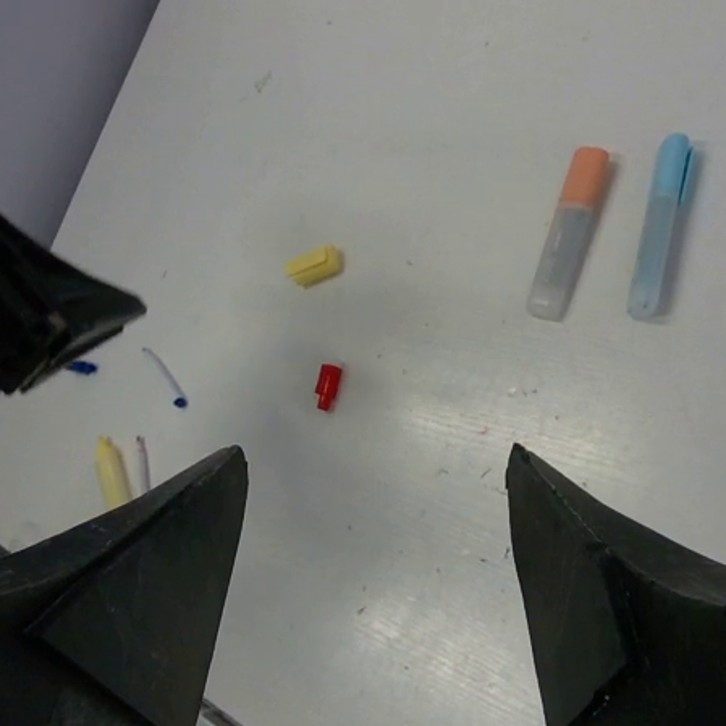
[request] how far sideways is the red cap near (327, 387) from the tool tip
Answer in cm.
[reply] 4.8cm left
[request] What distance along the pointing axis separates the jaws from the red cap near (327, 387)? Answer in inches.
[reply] 8.8in
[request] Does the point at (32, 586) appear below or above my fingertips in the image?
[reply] below
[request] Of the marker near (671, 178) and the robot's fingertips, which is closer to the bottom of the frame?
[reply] the robot's fingertips
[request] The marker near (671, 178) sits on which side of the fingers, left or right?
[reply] right
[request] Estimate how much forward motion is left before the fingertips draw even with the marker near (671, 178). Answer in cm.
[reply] 26.4cm
